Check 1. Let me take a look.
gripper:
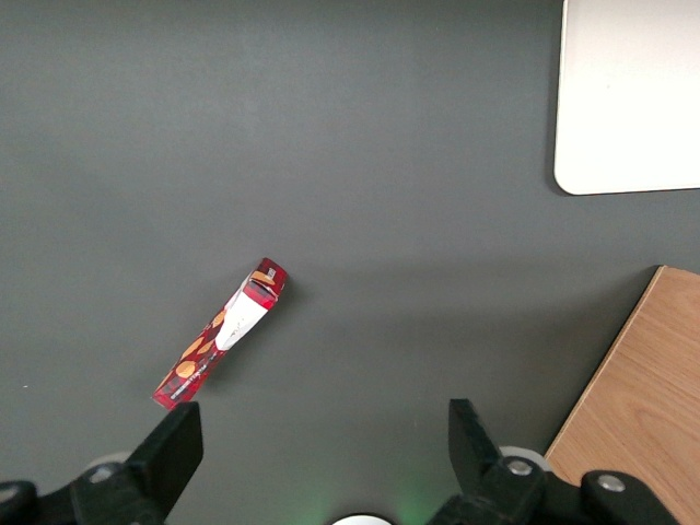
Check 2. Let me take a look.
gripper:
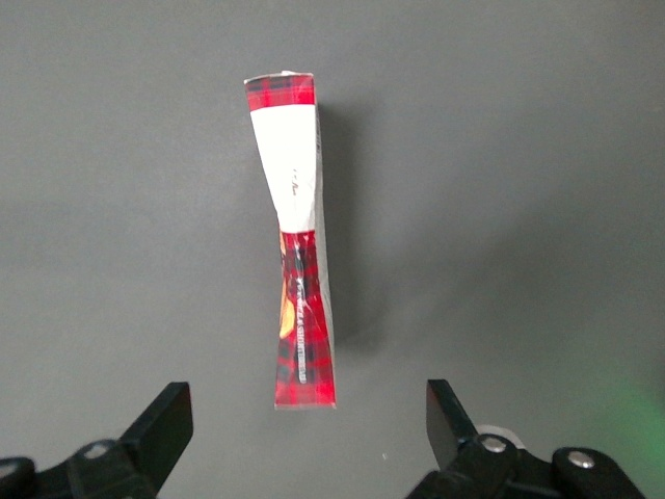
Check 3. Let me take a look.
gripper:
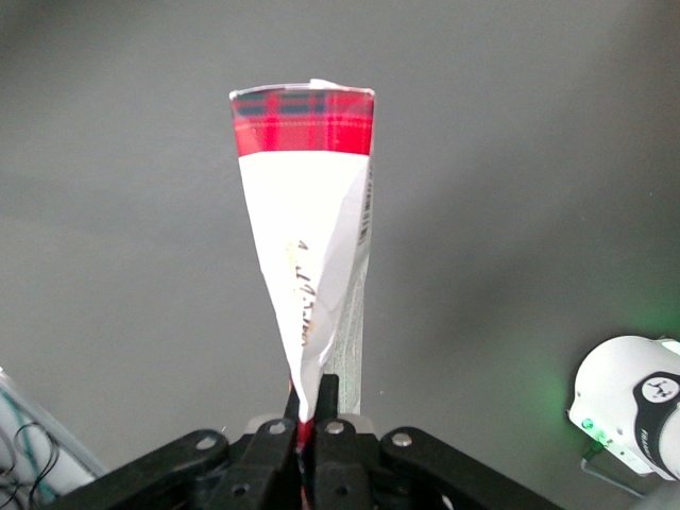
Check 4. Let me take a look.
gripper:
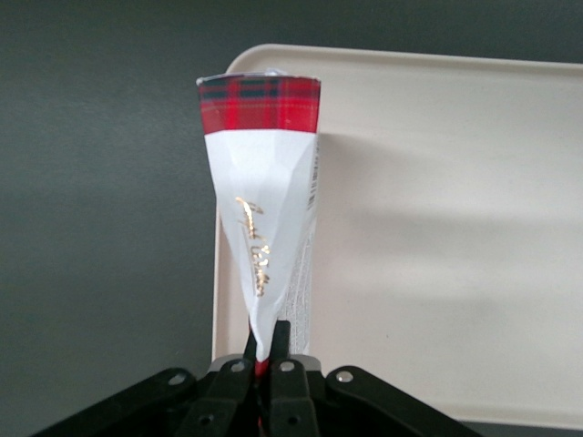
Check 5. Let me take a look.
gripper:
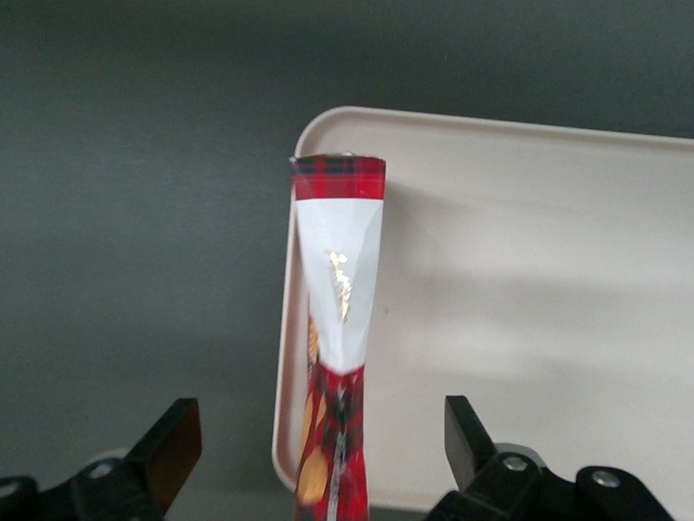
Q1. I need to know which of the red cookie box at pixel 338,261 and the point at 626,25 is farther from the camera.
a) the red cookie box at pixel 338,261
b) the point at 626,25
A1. b

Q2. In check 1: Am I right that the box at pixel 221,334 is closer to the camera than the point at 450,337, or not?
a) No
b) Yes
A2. b

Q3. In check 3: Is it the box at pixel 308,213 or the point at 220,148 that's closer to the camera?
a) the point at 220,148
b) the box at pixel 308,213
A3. b

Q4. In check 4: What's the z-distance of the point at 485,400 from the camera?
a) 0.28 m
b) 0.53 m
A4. a

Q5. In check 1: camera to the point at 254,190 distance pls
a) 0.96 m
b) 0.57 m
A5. b

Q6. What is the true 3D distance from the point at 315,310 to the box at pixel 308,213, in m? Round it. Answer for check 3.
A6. 0.03 m.

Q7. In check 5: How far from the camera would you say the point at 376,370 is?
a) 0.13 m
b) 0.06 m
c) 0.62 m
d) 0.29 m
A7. d

